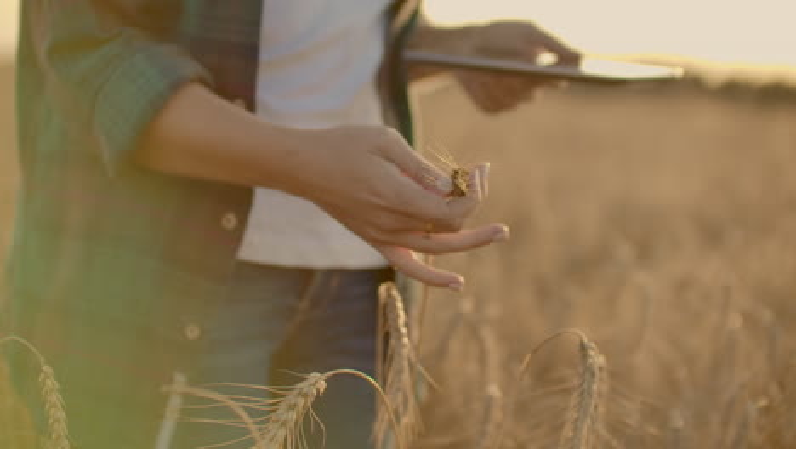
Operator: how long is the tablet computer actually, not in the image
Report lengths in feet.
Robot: ~0.7 ft
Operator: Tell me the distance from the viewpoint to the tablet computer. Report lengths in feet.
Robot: ~4.3 ft
